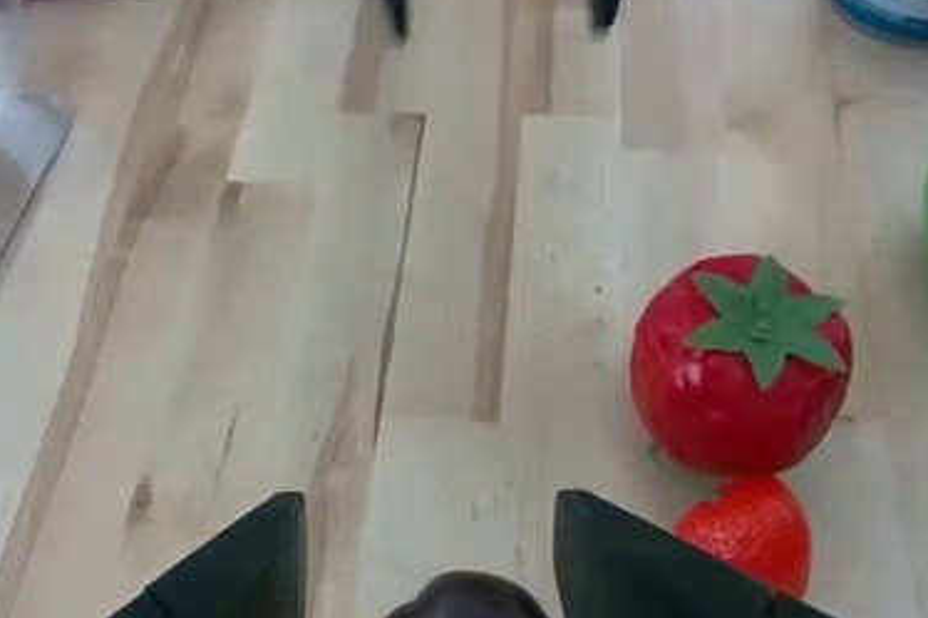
Prompt: If the small red strawberry located at 748,529 were pushed sideways toward the image's nearest edge, would it go right or left?
Response: right

Prompt: Which side of the image, left or right, is nearer to the green leaf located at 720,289?
Response: right

